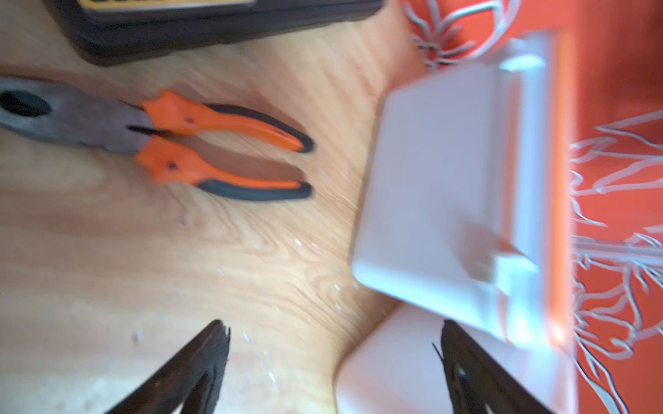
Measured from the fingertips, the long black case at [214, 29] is 15.6 centimetres away.
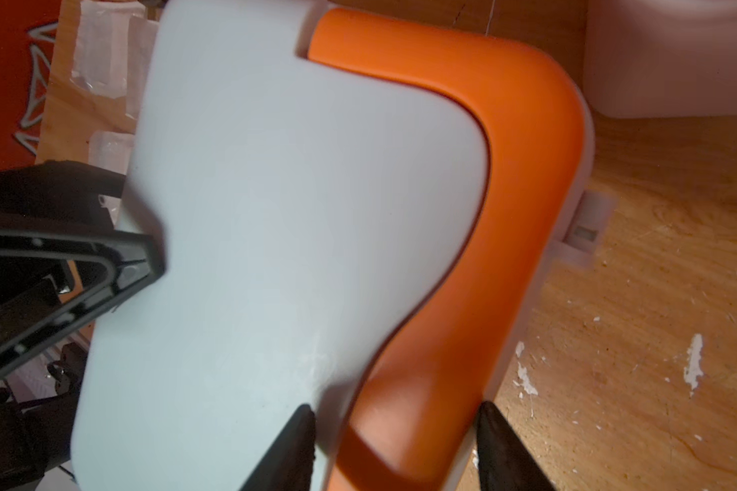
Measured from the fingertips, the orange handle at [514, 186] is 6.8 centimetres away.
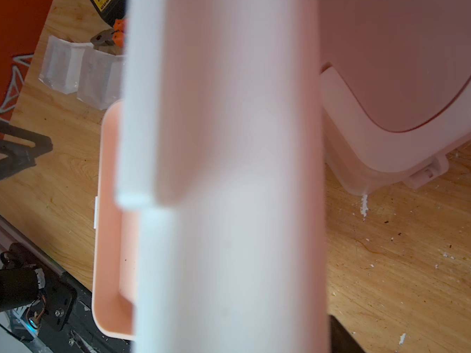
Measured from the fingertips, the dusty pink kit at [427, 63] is 16.8 centimetres away.
